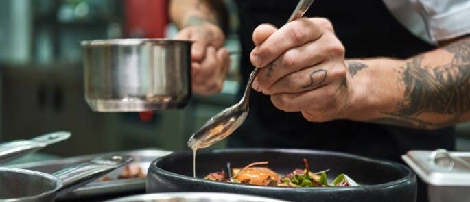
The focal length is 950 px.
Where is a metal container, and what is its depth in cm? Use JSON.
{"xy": [137, 74], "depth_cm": 115.9}
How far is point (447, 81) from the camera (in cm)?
114.4
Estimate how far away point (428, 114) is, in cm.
115.7
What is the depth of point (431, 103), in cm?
114.6
